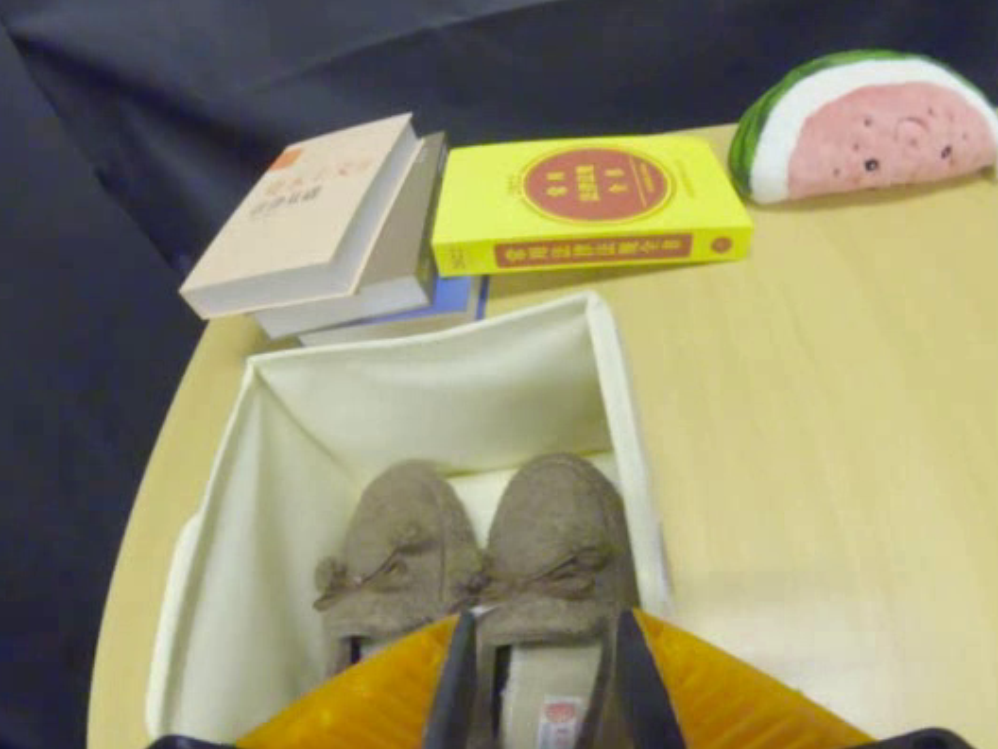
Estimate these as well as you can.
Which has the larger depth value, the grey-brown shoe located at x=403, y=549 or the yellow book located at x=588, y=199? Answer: The yellow book, by depth.
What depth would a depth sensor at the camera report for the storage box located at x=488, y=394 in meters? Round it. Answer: The storage box located at x=488, y=394 sits about 0.31 meters away.
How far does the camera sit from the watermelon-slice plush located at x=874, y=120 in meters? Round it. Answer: Approximately 0.47 meters.
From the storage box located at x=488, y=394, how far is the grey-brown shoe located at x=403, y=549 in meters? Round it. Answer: It comes to 0.10 meters.
